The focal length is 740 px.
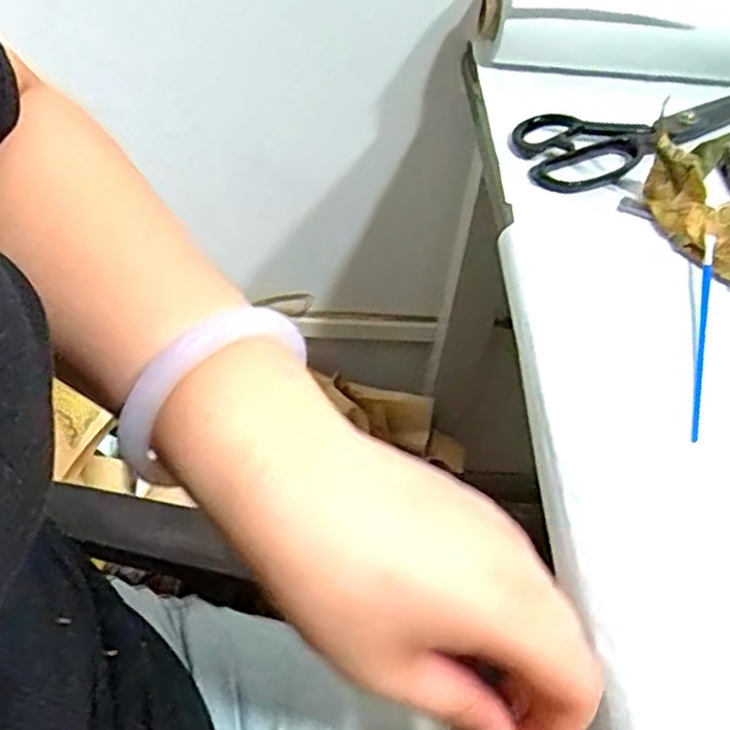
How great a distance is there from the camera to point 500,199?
0.485 m

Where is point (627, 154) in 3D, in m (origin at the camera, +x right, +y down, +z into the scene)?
(0.175, -0.140, 0.497)

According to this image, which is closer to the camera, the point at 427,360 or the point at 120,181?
the point at 120,181

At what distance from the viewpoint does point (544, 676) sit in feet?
0.771

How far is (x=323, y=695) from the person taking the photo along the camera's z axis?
371 millimetres

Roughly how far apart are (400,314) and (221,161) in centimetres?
25.8

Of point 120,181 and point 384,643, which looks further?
point 120,181

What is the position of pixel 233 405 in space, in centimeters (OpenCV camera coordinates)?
(-4.6, 1.5, 25.9)

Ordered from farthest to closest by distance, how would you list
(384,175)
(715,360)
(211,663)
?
1. (384,175)
2. (715,360)
3. (211,663)

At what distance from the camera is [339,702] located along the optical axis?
367 millimetres

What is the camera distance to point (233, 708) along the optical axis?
1.181ft

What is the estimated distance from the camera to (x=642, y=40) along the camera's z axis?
0.569m

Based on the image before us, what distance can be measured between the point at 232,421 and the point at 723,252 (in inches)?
12.42

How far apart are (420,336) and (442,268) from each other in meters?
0.096

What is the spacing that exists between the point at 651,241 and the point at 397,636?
32.6cm

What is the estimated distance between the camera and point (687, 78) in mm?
598

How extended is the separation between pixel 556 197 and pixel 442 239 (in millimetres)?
309

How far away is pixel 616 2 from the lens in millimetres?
531

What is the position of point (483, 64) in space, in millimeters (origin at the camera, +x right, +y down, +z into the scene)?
(95, -241, 601)

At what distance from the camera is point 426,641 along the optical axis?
0.234m

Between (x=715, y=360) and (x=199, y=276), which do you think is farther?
(x=715, y=360)

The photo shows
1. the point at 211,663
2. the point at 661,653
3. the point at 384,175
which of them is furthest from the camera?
the point at 384,175

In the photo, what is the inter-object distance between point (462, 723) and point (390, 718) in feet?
0.385
